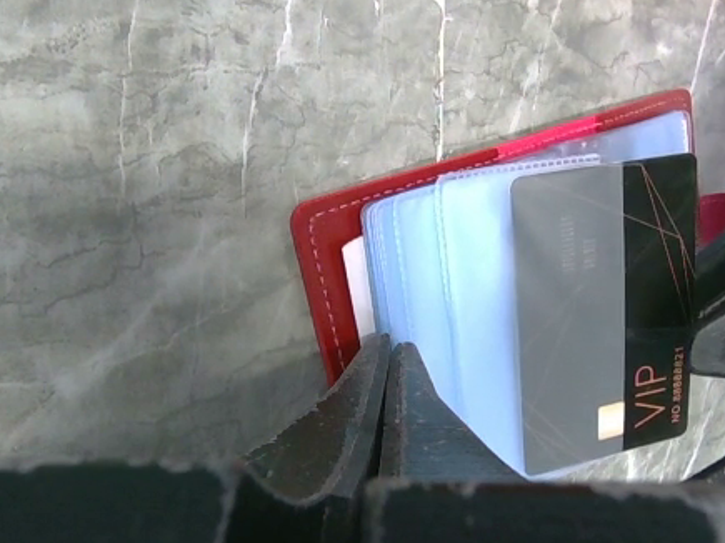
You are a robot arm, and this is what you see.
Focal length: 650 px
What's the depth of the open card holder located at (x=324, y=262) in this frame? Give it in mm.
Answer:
143 mm
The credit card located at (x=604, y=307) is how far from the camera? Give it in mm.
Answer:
156 mm
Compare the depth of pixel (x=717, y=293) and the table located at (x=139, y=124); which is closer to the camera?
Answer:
The table located at (x=139, y=124)
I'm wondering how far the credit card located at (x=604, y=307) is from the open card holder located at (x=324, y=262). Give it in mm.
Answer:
70 mm
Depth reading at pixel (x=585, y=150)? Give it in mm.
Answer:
180 mm
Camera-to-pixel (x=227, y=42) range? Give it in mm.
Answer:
126 mm
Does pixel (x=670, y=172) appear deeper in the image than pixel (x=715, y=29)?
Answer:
No
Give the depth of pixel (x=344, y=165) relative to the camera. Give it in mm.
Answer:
145 mm
